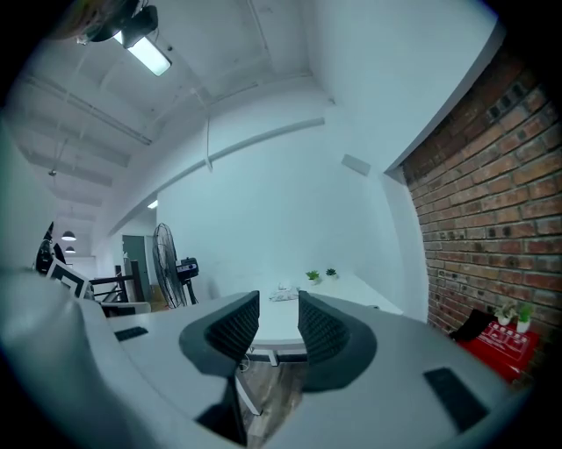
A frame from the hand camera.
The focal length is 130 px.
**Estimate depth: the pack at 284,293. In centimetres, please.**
71.8 cm

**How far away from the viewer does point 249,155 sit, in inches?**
45.5 in

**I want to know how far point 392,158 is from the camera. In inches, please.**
24.5 in

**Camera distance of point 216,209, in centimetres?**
116.1 cm

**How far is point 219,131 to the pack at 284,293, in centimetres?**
166.3 cm

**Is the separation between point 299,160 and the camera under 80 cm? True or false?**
false

